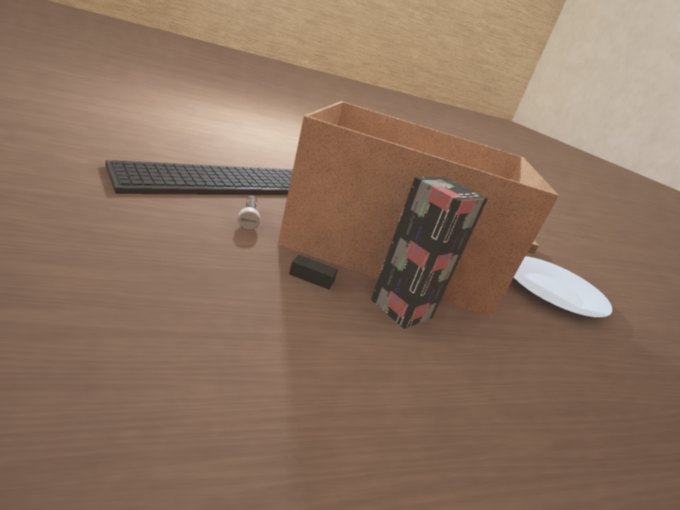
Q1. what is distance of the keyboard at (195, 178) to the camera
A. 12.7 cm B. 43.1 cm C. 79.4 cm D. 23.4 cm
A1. C

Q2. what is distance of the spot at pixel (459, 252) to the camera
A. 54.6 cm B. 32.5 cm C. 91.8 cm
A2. A

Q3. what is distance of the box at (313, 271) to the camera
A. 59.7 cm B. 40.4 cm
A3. A

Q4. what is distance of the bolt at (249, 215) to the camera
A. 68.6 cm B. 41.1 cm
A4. A

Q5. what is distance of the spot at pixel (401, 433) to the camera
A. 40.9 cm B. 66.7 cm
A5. A

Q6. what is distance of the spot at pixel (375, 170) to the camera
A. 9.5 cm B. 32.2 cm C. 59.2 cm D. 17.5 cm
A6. C

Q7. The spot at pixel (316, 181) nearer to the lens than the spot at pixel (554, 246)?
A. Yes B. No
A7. A

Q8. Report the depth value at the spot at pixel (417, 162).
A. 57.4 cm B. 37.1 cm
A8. A

